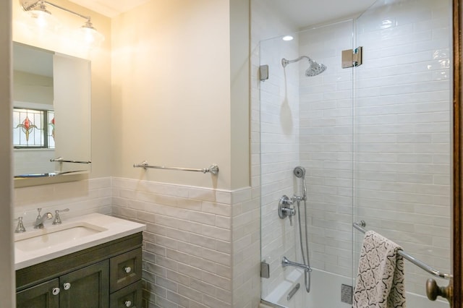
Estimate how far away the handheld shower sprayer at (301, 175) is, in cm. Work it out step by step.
Edges: (300, 166), (302, 199)
Actual size ≈ 29.3 cm
Size in pixels = sqrt((302 - 300)^2 + (199 - 166)^2) = 33 px
Focal length ≈ 260 px
Distance = focal length * actual size / size in pixels = 260 * 29.3 / 33 = 230.8 cm
